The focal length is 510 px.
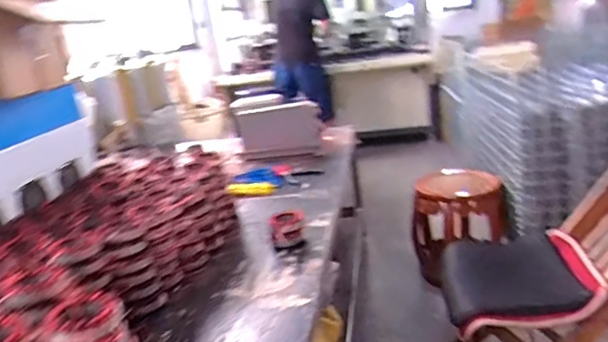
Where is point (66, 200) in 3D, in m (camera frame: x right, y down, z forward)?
(-0.577, 0.072, 1.244)

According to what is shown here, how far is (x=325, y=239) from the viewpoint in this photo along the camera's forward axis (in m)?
1.19

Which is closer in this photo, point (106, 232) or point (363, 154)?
point (106, 232)

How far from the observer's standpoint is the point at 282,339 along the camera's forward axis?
2.729 feet

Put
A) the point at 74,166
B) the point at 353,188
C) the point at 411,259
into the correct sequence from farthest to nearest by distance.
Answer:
1. the point at 353,188
2. the point at 411,259
3. the point at 74,166

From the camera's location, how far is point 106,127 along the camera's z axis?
8.344ft

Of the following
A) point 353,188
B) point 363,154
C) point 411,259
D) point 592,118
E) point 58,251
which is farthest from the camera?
point 363,154

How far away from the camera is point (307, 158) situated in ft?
6.38

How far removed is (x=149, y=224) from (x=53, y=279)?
0.22m

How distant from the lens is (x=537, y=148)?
1595 millimetres

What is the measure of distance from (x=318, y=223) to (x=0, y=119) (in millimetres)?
765

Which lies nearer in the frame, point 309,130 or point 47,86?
point 47,86

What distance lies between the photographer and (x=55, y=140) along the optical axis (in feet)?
4.18

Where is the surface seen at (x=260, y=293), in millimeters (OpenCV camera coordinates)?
(-85, 239, 1000)

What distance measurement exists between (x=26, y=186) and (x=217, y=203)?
43.4cm

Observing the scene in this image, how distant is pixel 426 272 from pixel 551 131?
2.404 ft

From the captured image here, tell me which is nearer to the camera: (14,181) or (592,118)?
(14,181)

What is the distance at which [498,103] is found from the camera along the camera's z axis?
1.73m

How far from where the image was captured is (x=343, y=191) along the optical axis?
2.18m

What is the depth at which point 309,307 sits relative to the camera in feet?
2.94

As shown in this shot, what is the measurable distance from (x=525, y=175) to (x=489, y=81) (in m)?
0.37

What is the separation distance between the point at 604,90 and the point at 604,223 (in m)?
0.61

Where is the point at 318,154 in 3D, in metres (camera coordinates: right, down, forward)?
(0.053, -0.064, 1.934)
